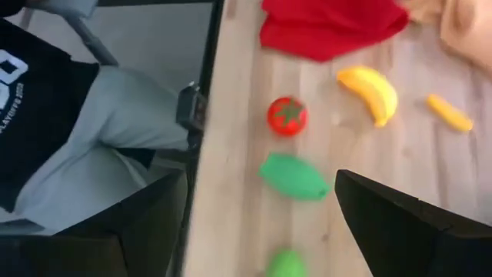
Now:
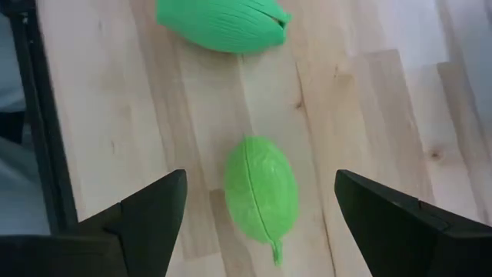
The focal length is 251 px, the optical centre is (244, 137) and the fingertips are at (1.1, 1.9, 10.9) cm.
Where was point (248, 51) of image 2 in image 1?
[300, 198]
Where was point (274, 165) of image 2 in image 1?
[295, 274]
